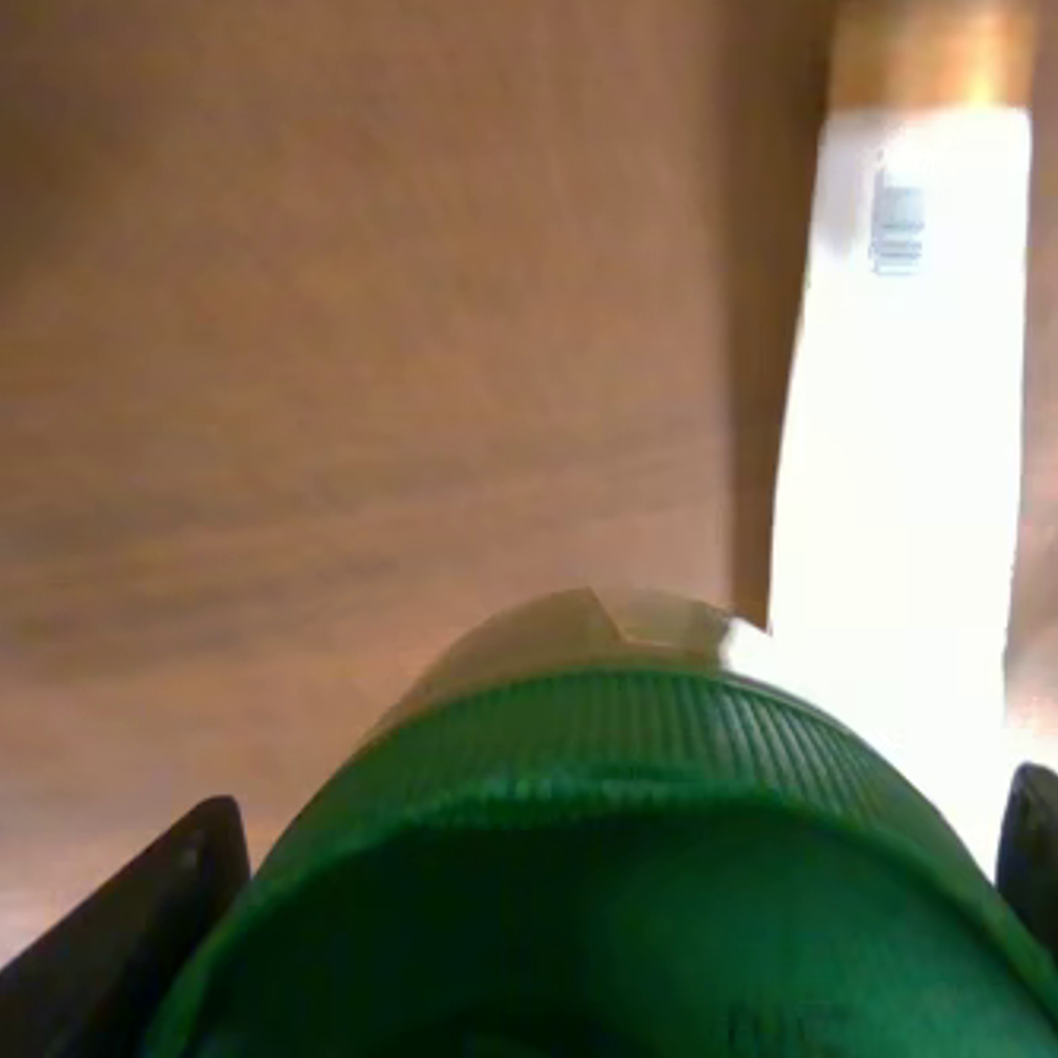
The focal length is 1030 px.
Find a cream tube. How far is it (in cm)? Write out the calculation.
Position in the image: (894, 530)
Endpoints: (786, 421), (1017, 430)
Size in pixels = √((1017 − 786)² + (430 − 421)²) = 231 px
Real size ≈ 6.0 cm
Distance from the camera = focal length × real size ÷ size in pixels = 1030 × 6.0 ÷ 231 = 26.8 cm
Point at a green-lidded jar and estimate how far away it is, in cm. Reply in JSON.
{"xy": [612, 866], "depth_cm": 6.1}
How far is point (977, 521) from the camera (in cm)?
27.4
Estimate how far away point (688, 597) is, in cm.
29.2
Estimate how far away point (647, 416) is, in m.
0.285
